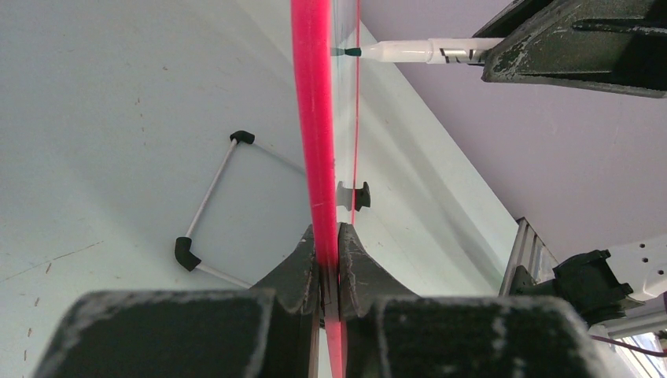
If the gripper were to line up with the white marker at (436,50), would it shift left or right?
Right.

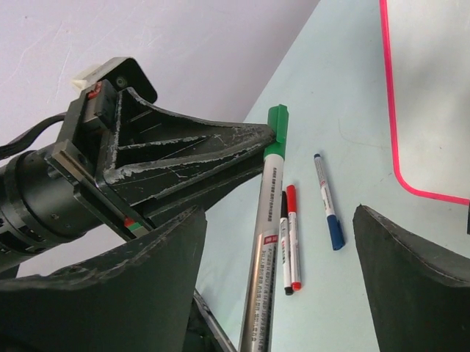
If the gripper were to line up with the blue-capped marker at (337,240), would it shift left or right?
Right.

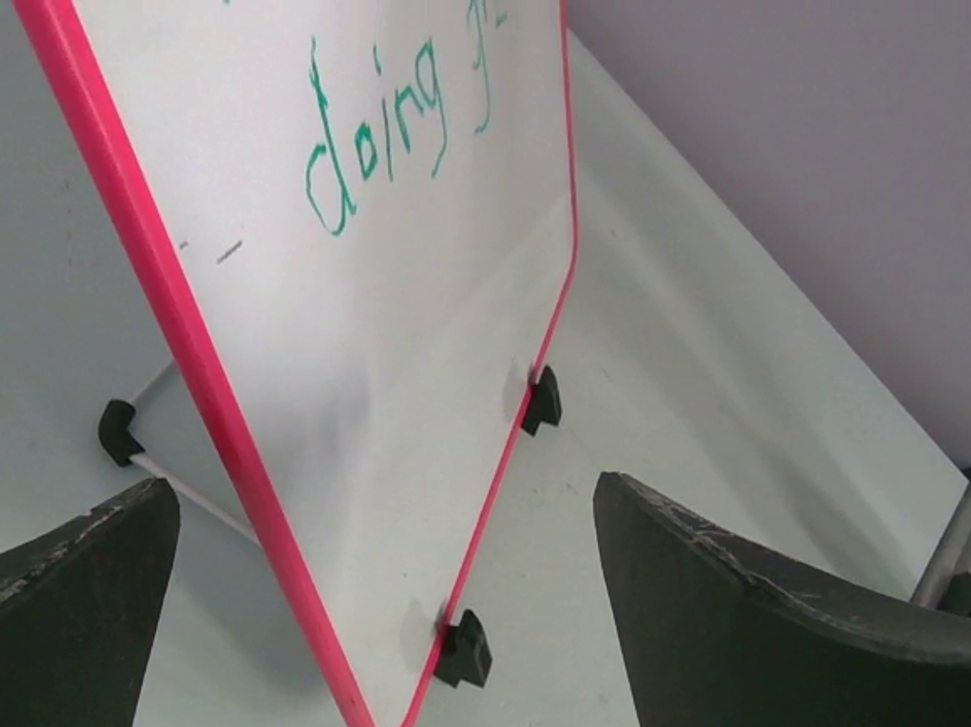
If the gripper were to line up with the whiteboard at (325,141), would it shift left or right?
Left.

